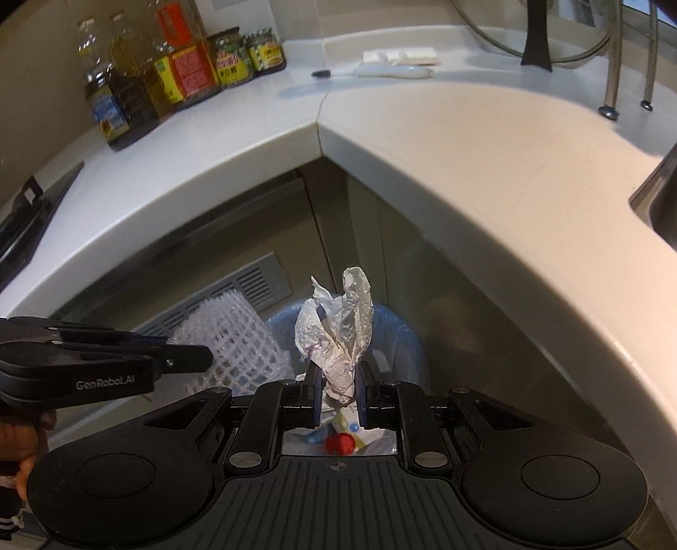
the spot at x=339, y=104 camera range: 0.29 m
farther item, the spot at x=444, y=100 vs the spot at x=532, y=72: The spot at x=532, y=72
crumpled paper (x, y): x=339, y=330
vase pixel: Vase not visible
